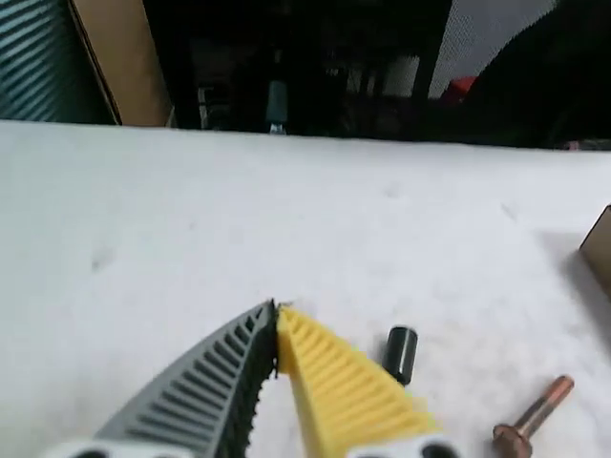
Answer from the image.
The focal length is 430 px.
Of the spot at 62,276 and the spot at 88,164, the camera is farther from the spot at 88,164.
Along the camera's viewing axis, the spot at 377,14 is 51 centimeters out.
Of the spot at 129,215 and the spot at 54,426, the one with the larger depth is the spot at 129,215.
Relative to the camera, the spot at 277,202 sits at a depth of 39 centimeters.
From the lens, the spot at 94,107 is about 101 centimeters away.
